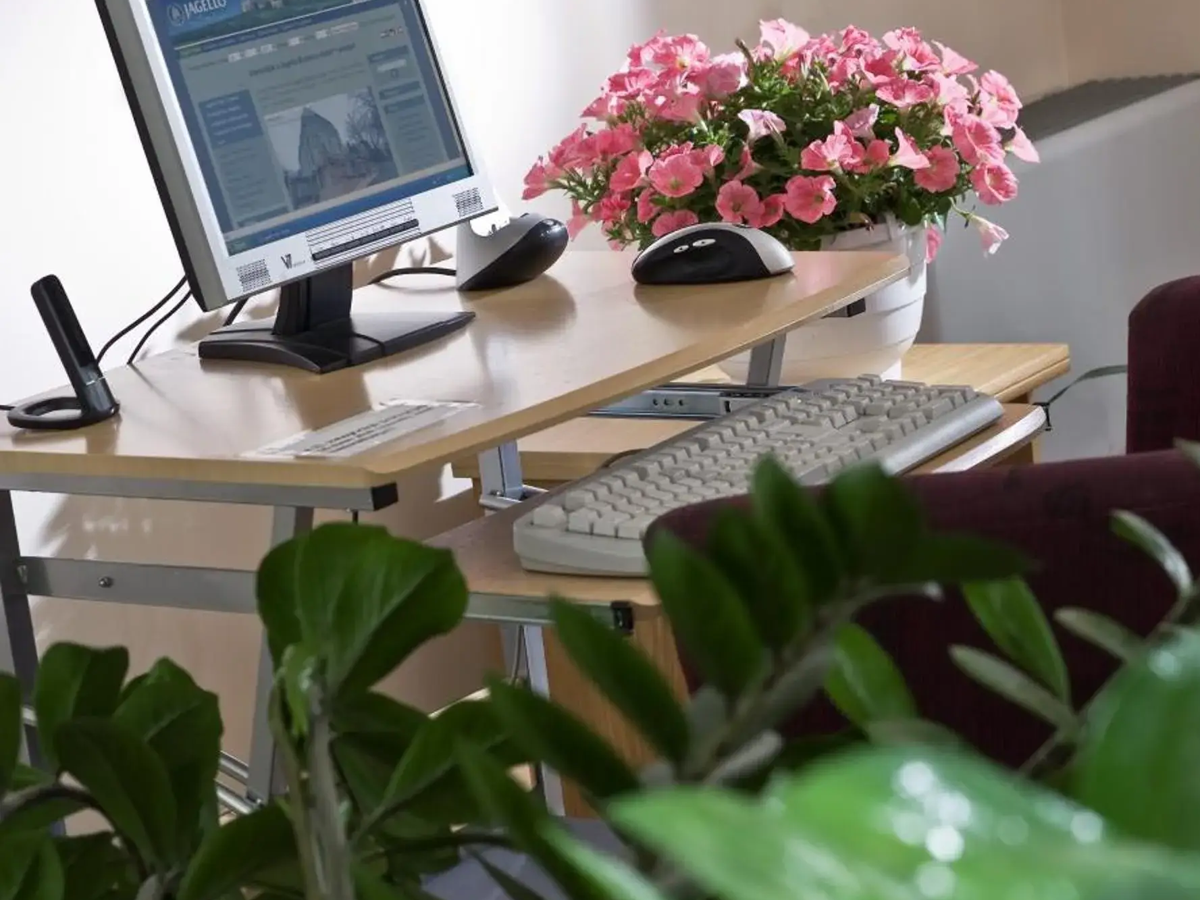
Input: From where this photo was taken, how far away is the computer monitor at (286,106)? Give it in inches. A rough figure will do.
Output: 116
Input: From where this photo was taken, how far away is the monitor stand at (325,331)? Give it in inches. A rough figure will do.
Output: 119
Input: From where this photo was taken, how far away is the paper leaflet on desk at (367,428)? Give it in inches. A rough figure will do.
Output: 107
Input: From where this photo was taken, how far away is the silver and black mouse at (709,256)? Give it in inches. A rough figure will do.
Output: 121
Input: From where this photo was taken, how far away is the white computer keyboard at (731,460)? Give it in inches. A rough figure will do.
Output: 113
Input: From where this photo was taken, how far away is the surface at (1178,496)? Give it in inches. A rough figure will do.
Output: 82
